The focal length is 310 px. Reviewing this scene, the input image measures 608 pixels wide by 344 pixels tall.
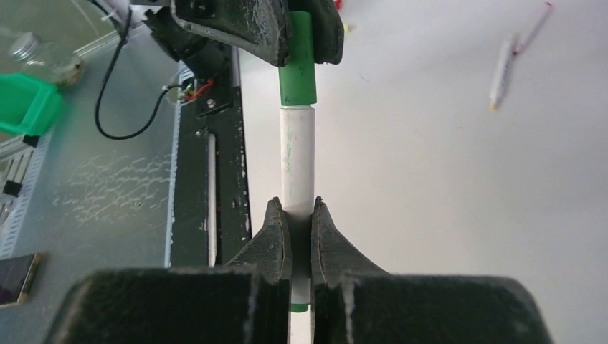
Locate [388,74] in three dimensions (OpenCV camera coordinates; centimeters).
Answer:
(11.3, -13.6, 42.7)

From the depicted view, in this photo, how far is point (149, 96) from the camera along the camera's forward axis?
1.975 feet

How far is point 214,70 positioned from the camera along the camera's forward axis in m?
0.534

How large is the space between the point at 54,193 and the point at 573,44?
0.828 metres

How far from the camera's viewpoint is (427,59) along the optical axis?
41.5 centimetres

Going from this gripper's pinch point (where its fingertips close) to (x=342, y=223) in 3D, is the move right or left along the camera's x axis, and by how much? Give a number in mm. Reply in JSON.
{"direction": "right", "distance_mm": 43}

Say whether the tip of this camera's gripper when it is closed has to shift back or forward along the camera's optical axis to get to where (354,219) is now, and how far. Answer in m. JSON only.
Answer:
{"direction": "forward", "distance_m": 0.203}

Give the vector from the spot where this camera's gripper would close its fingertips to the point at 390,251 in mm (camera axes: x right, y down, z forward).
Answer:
(89, 67, 174)

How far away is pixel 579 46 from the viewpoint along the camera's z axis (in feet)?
1.149

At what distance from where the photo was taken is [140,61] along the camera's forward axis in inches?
26.57

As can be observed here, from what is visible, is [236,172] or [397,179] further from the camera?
[236,172]

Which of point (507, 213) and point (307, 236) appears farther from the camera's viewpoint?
point (507, 213)

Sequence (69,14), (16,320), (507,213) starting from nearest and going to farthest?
(507,213) → (16,320) → (69,14)

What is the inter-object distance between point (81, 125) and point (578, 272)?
0.825m

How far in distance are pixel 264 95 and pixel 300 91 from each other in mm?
404

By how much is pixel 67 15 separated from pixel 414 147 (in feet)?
3.090

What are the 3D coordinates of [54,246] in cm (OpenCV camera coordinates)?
(-41.5, 12.2, 50.4)

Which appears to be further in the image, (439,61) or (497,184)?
(439,61)

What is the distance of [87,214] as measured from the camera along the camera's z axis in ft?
1.677

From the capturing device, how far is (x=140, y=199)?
48.3 cm

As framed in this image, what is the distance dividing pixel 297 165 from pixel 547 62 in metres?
0.391

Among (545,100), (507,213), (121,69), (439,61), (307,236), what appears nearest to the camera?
(307,236)

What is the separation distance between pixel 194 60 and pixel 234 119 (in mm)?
120

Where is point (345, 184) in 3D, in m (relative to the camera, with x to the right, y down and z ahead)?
(0.047, 0.015, 0.376)

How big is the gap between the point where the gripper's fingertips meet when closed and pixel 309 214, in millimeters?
29

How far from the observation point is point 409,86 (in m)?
0.406

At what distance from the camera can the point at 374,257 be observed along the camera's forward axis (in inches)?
12.86
